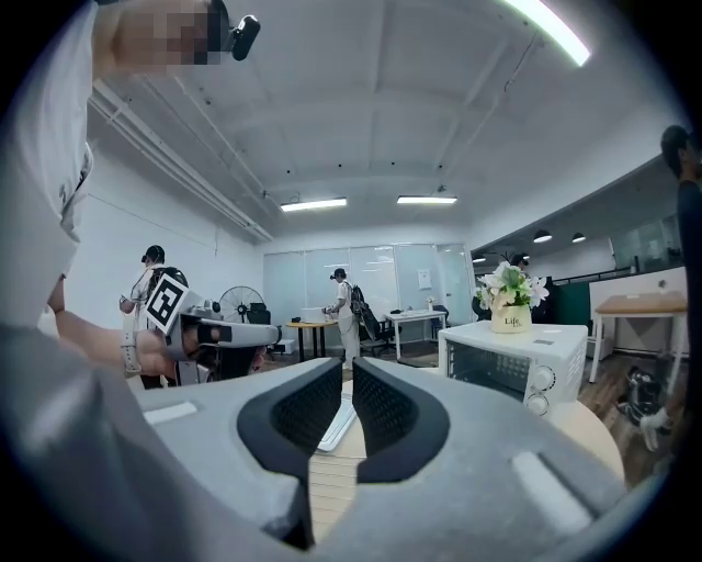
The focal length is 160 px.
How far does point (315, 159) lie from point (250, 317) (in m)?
3.313

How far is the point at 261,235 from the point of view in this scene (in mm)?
3870

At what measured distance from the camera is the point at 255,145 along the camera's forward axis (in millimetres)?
2226

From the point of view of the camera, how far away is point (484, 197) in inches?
119.50

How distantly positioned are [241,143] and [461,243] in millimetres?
5479

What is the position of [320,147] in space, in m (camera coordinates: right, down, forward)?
(-0.461, -2.354, 2.542)

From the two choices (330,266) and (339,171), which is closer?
(339,171)

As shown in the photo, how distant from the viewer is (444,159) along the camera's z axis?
274.1 cm

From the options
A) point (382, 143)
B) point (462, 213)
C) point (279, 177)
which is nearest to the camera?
point (382, 143)

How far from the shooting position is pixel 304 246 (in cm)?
414.5

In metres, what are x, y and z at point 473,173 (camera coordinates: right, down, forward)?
(2.833, -2.315, 2.814)

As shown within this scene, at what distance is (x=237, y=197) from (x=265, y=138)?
1.416 m

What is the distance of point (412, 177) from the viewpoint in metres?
3.135

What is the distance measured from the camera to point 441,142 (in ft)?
7.610

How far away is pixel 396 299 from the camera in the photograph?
3.856 m

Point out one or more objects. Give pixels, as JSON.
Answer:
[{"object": "oven", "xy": [517, 368]}]

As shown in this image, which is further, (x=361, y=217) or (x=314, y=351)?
(x=361, y=217)

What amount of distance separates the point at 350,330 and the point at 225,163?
355.0 centimetres
